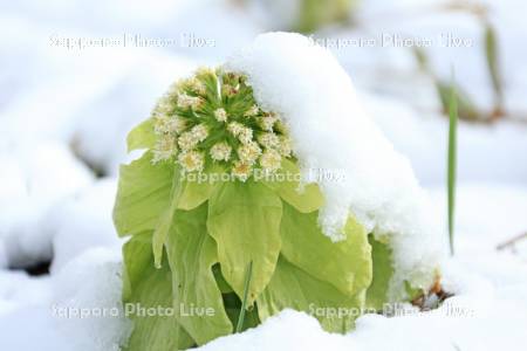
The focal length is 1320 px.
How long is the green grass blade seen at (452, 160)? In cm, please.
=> Around 8.7 centimeters
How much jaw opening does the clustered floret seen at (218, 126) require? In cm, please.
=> Around 5.7 centimeters
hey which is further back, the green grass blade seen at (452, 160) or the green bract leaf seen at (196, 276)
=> The green grass blade
